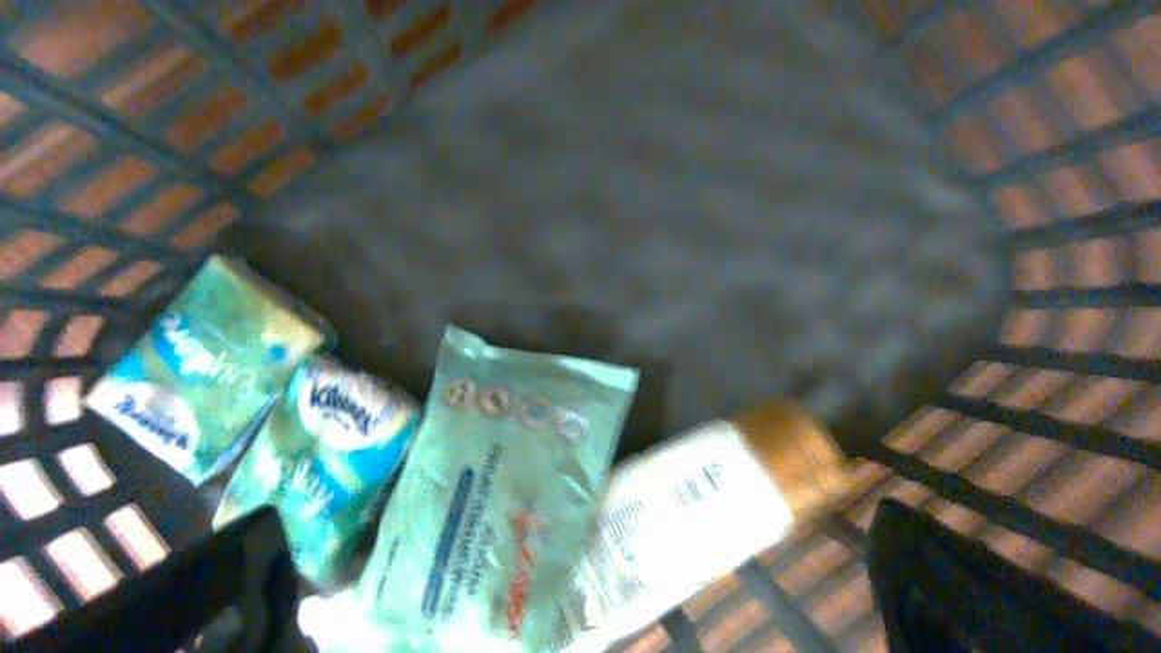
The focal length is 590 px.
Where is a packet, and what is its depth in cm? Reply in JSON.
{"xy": [184, 392], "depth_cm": 21.6}
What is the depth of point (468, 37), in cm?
22.8
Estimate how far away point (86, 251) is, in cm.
19.2
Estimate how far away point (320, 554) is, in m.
0.221
